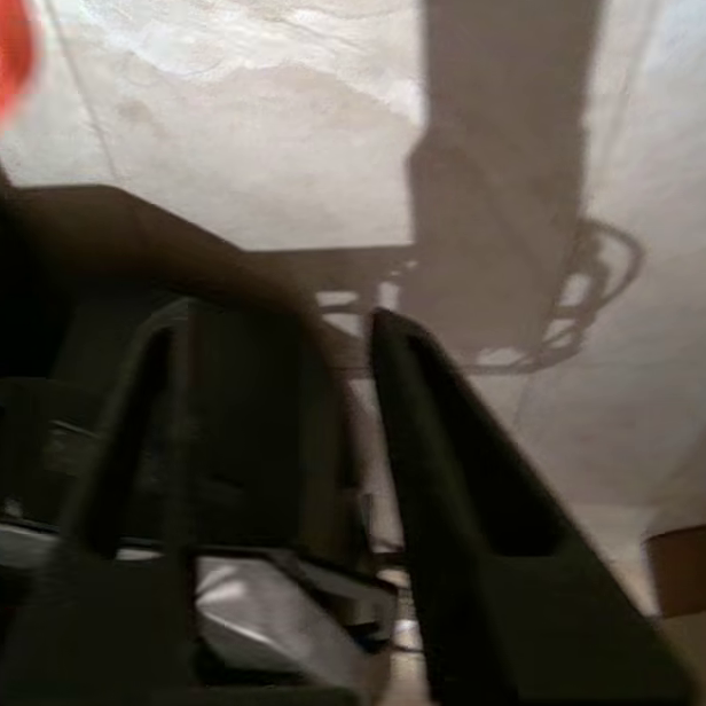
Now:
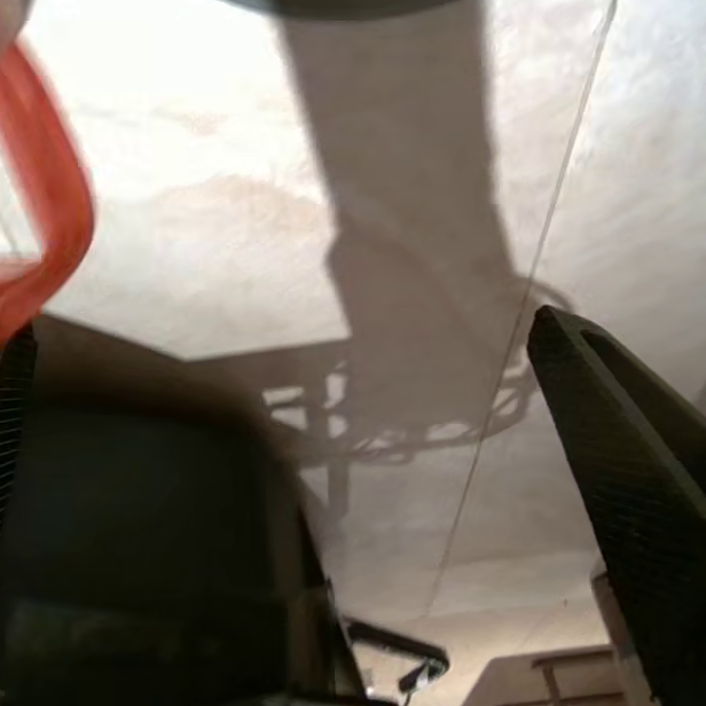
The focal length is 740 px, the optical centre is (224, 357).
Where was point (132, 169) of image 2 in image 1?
[203, 50]
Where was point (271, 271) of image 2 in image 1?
[330, 167]
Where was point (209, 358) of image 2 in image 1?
[267, 251]
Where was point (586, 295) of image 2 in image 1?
[647, 224]
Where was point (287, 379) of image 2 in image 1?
[341, 283]
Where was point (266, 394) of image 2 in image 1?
[320, 296]
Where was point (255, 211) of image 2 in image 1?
[317, 103]
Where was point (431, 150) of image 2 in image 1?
[493, 53]
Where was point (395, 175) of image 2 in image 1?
[456, 77]
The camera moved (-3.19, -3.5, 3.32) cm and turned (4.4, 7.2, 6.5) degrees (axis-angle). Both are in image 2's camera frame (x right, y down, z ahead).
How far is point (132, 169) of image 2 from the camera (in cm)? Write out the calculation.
In image 1: (203, 50)
Lens distortion: small
Without the rotation = (203, 50) rotated by (-4.4, -7.2, -6.5) degrees = (80, 120)
Disparity in x = 80 - 132 = -52 px
Pixels from centre = 80 - 224 = -144 px
Depth = (focal length * move right - pixels from centre * move ahead) / disparity = (740 * (-3.19) - (-144) * 3.32) / (-52) = (-2360.6 - (-478.08)) / (-52) = -1882.52 / (-52) = 36.2 cm
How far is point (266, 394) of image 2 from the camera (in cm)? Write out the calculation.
In image 1: (320, 296)
Lens distortion: small
Without the rotation = (320, 296) rotated by (-4.4, -7.2, -6.5) degrees = (222, 348)
Disparity in y = 348 - 394 = -46 px
Pixels from centre = 348 - 357 = -9 px
Depth = (focal length * move down - pixels from centre * move ahead) / disparity = (740 * (-3.5) - (-9) * 3.32) / (-46) = (-2590 - (-29.88)) / (-46) = -2560.12 / (-46) = 55.7 cm
